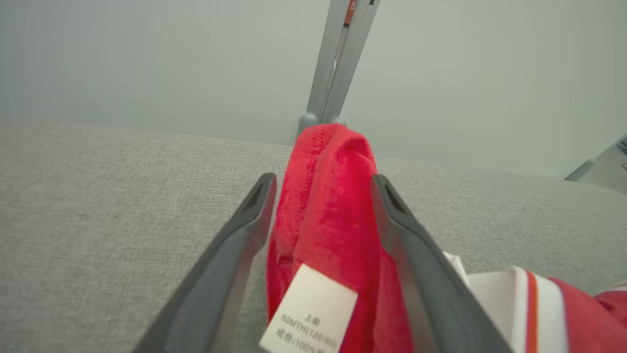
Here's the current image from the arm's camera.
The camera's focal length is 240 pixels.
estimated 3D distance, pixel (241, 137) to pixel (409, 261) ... 52.9 cm.
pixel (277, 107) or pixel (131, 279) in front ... Pixel (131, 279).
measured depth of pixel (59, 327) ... 10.0 cm.
